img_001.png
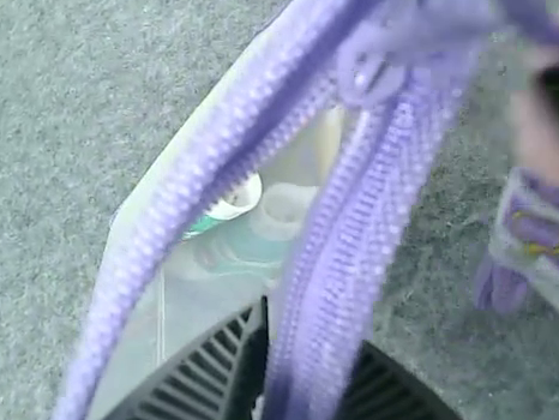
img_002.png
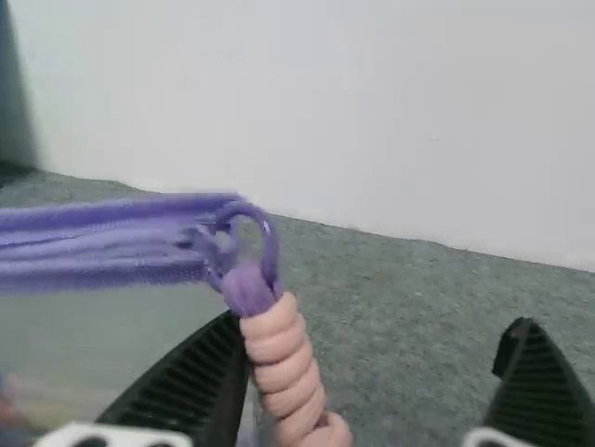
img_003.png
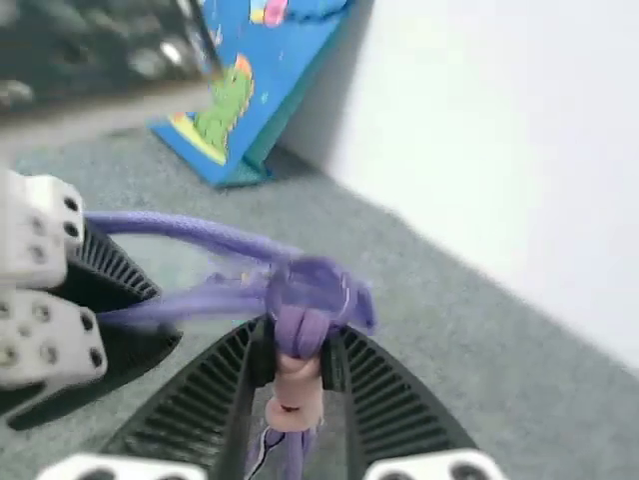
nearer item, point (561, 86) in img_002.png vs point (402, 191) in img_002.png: point (561, 86) in img_002.png
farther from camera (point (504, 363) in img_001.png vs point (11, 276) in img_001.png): point (11, 276) in img_001.png
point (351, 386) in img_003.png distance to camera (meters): 0.10
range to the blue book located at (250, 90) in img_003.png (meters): 0.49
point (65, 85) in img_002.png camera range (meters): 0.51
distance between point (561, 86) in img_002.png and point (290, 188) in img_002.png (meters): 0.32
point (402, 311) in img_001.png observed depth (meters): 0.22
